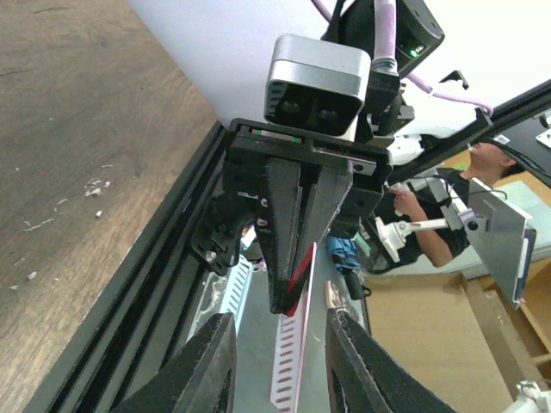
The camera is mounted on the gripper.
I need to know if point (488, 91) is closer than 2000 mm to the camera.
yes
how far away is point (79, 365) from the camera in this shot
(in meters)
Roughly 0.264 m.
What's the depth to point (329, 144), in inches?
It's about 7.9 in away.
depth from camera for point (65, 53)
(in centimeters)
Approximately 40.0 cm.
